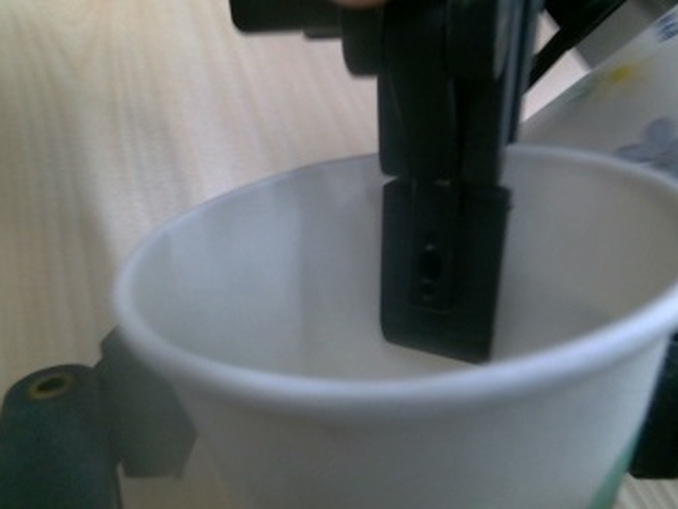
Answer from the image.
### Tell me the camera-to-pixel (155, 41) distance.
About 0.211 metres from the camera.

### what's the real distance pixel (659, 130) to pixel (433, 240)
Best guess: 0.104 metres.

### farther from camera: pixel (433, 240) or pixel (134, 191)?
It's pixel (134, 191).

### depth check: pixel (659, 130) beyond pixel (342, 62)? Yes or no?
No

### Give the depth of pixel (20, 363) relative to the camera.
It's roughly 0.124 metres from the lens.

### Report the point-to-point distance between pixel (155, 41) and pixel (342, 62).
My estimate is 0.110 metres.

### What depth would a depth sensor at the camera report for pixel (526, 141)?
Depth: 0.166 metres.

